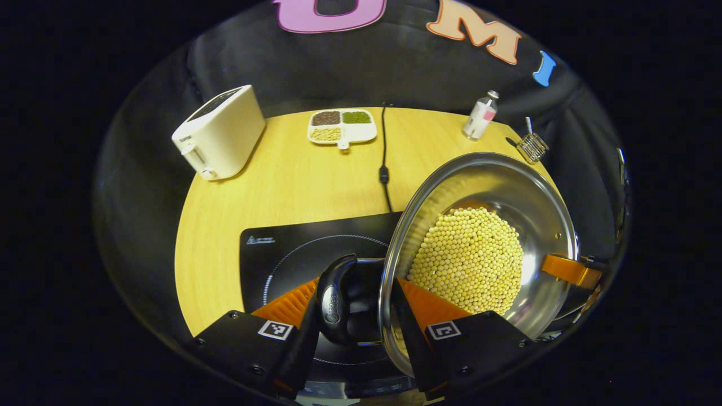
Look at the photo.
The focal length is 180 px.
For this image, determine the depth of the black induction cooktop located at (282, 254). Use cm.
about 19.9 cm
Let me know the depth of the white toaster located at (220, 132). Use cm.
about 21.5 cm
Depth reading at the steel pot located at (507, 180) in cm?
about 16.1 cm
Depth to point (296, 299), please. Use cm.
about 10.1 cm
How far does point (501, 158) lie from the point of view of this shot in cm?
about 14.3 cm
